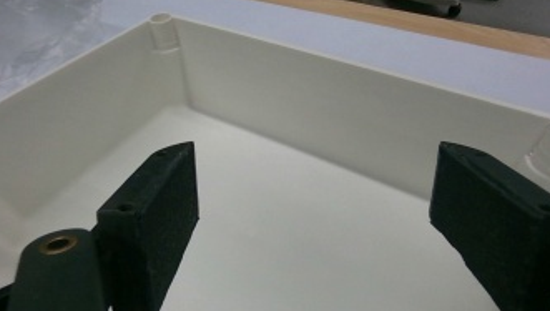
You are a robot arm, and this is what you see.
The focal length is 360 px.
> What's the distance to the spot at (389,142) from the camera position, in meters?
0.233
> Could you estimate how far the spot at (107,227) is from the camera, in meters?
0.068
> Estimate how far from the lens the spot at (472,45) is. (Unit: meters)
0.377
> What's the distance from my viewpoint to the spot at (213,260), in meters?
0.217
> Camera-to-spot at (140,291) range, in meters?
0.071
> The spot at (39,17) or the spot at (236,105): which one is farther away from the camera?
spot at (39,17)
